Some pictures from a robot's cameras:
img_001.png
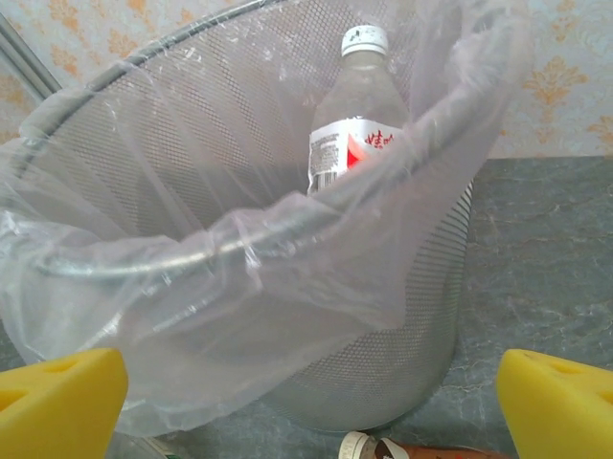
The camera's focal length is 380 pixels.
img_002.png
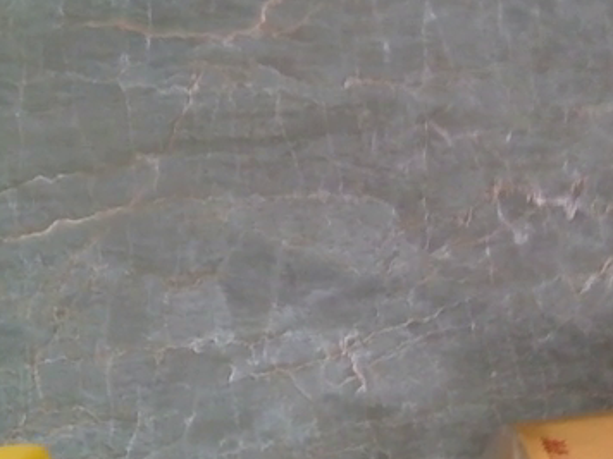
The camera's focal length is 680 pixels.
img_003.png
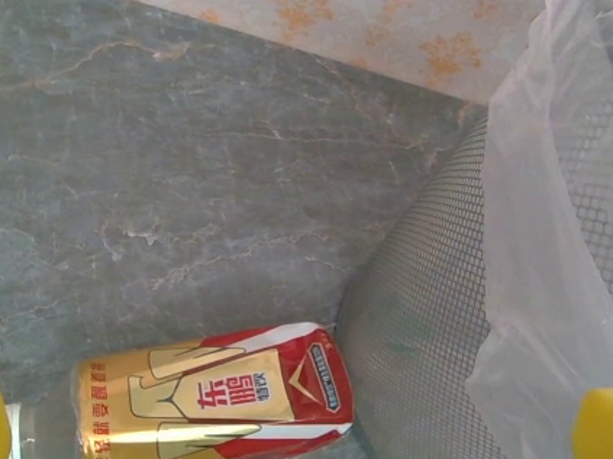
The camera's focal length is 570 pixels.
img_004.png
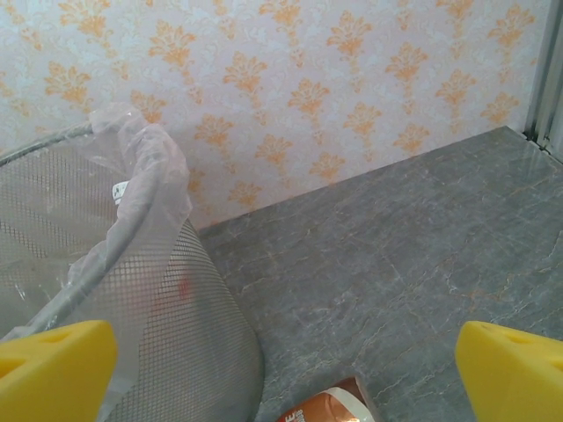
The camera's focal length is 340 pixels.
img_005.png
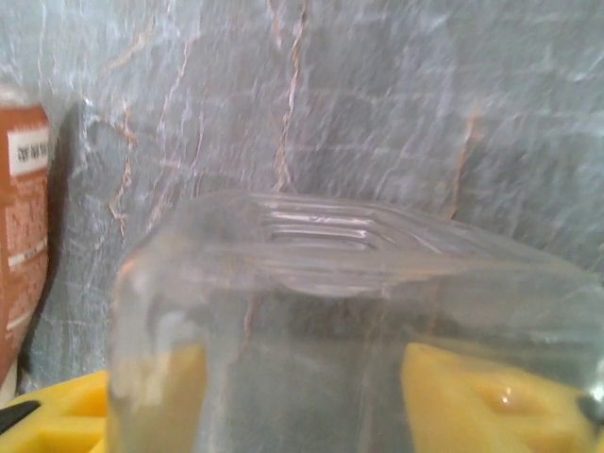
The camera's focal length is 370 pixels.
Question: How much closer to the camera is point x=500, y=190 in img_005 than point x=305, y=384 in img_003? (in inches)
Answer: 8.7 inches

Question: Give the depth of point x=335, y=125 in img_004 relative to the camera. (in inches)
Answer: 20.4 inches

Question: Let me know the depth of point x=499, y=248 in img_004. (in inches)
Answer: 16.2 inches

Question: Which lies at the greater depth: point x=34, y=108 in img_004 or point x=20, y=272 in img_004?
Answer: Point x=34, y=108 in img_004

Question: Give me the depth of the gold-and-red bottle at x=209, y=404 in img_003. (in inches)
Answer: 11.2 inches

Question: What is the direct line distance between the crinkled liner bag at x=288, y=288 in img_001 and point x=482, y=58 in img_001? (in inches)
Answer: 4.1 inches

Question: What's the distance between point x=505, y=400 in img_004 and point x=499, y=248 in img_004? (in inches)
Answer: 15.6 inches

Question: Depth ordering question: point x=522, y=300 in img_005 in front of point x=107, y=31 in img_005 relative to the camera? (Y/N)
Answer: Y

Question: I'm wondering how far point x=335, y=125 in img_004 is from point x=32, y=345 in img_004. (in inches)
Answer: 19.2 inches

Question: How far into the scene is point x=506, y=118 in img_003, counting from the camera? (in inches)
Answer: 7.2 inches

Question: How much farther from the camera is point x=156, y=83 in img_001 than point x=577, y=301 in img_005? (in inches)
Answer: 8.1 inches

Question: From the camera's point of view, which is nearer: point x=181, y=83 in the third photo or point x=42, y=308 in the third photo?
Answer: Point x=42, y=308 in the third photo

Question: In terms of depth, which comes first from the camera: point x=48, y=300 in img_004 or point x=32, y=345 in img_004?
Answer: Point x=32, y=345 in img_004

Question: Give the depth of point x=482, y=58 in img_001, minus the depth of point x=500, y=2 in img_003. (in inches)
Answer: -13.1 inches

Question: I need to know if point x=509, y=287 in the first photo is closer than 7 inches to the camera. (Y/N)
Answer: N

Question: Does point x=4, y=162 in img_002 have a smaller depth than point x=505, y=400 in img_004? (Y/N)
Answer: N

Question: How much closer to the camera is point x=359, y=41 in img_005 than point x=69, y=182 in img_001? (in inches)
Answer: 5.0 inches

